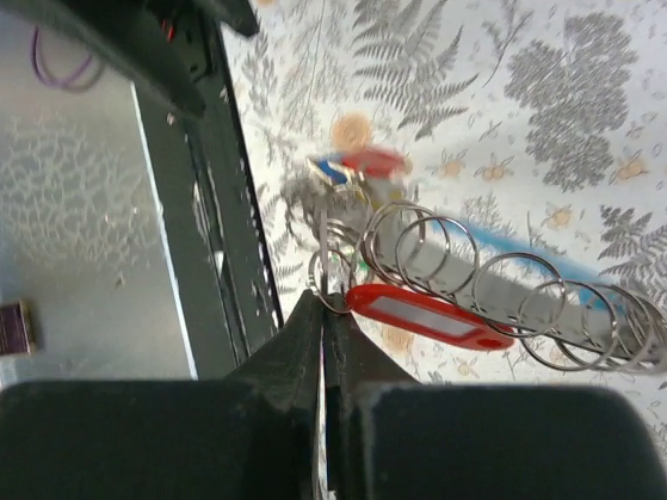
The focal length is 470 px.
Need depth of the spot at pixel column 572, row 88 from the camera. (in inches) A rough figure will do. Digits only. 14
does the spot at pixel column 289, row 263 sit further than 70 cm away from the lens no
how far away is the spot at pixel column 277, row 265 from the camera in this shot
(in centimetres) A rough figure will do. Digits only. 48
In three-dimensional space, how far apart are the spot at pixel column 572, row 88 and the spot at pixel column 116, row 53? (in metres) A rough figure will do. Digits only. 0.33
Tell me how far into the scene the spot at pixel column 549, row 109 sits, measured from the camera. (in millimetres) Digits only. 363
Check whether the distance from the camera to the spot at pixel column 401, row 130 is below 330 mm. no
